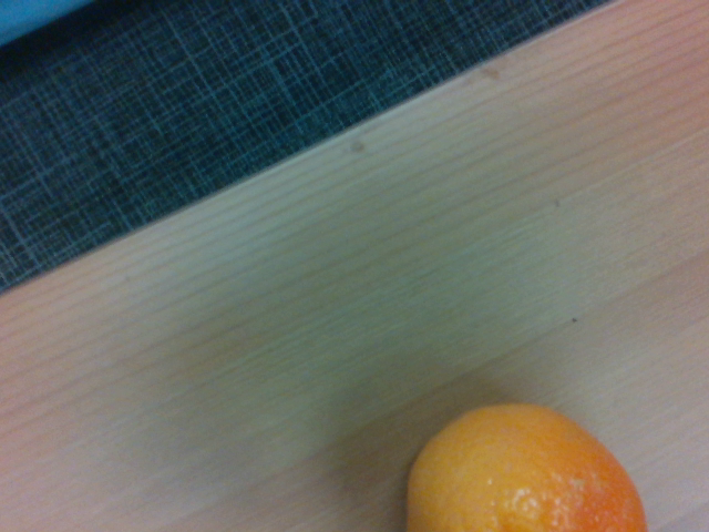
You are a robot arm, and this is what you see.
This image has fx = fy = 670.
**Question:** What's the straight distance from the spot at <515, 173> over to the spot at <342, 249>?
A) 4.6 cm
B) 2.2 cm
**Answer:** A) 4.6 cm

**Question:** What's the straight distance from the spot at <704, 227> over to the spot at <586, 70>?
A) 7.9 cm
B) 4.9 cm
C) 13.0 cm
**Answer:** B) 4.9 cm

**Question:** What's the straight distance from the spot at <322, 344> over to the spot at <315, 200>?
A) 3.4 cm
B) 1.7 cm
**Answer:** A) 3.4 cm

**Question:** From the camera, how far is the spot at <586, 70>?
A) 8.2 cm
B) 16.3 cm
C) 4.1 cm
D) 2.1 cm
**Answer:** B) 16.3 cm

